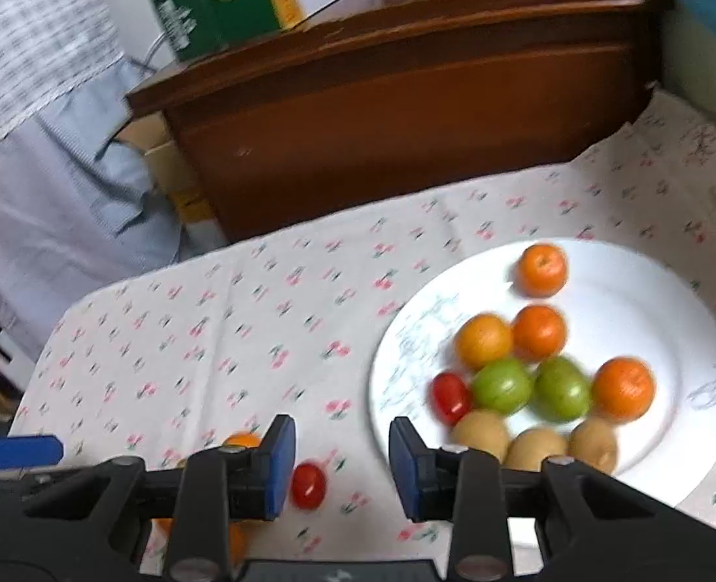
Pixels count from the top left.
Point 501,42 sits 343 millimeters from the camera.
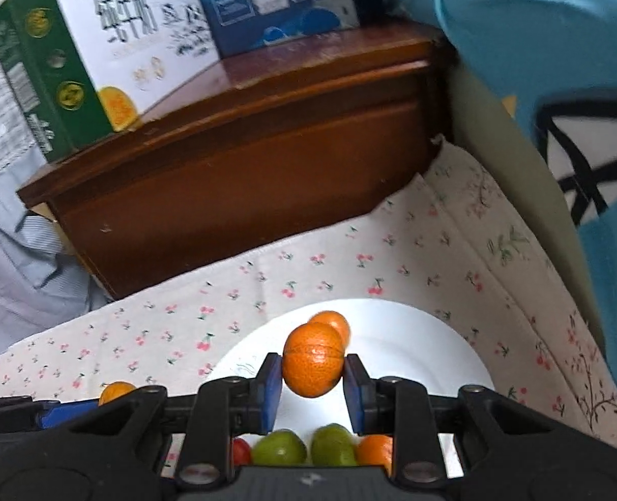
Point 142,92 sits 361 millimeters from the camera.
